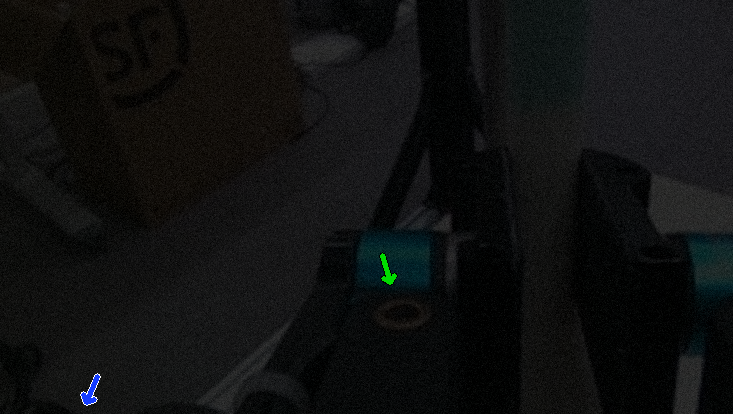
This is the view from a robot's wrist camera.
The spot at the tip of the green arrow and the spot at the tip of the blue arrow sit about 4.5 ft from each other.
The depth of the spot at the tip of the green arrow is 0.3 ft.
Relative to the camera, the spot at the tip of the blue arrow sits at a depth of 4.4 ft.
